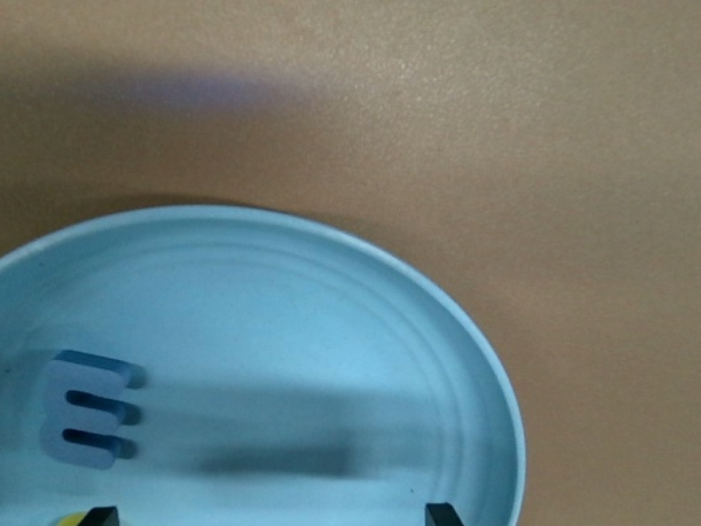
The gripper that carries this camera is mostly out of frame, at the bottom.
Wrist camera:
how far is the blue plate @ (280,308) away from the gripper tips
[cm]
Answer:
6.5
